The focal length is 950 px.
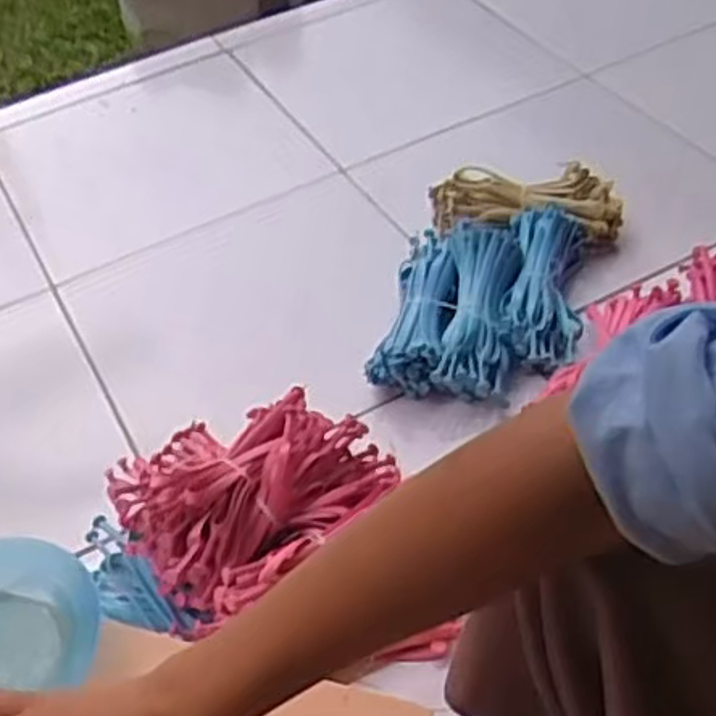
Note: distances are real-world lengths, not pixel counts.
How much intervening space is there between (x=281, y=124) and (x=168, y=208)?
0.779ft

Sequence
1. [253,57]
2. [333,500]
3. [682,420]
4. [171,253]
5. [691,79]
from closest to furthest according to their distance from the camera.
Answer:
[682,420] < [333,500] < [171,253] < [691,79] < [253,57]

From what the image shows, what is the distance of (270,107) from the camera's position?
56.40 inches

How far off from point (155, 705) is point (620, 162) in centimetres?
116.9

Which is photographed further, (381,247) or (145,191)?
(145,191)

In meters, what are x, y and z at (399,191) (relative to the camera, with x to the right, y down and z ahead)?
(0.055, -0.218, 1.260)

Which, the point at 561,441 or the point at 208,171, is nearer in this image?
the point at 561,441

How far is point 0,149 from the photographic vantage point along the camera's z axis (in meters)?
1.388

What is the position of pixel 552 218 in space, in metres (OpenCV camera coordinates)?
(0.203, -0.145, 0.988)

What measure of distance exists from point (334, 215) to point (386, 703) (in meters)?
0.743

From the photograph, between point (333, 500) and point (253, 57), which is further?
point (253, 57)

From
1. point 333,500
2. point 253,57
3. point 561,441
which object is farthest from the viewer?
point 253,57

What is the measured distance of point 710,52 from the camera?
4.272 ft

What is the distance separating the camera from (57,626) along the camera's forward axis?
0.543 meters

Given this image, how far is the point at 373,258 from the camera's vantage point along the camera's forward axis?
1161 millimetres

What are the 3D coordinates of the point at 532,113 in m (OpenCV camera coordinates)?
(0.231, -0.321, 1.258)

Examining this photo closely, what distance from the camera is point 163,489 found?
75.8 centimetres

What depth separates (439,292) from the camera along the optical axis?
1.009 meters

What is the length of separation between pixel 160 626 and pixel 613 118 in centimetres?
92.0

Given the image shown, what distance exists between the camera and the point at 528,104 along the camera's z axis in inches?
49.09

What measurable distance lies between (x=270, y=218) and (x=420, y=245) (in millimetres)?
210

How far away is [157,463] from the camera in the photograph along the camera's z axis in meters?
0.863
